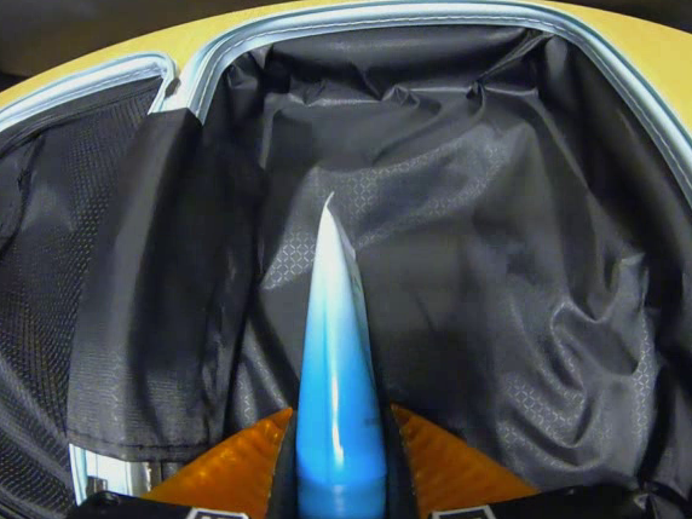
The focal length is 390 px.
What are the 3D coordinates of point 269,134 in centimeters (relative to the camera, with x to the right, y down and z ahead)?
(-4.3, -7.8, 20.0)

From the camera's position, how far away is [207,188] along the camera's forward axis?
14.7 cm

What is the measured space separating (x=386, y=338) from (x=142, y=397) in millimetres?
97

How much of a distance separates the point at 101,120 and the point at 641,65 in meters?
0.433

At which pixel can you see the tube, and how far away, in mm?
(336, 390), 122 mm

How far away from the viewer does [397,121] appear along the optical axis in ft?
0.646

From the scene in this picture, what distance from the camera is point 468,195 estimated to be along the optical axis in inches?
6.87

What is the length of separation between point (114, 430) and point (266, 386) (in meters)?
0.069

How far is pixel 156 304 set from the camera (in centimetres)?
11.3

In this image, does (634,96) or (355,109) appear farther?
(355,109)

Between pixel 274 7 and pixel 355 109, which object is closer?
pixel 355 109

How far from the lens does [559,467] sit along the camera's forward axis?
118 millimetres

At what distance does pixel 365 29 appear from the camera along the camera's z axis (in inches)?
6.92

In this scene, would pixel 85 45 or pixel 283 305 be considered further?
pixel 85 45

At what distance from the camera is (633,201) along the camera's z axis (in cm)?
13.7

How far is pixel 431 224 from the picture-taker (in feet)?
0.562

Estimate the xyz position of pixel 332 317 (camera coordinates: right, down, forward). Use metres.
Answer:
(-0.005, 0.024, 0.140)

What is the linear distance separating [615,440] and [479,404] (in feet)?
0.230
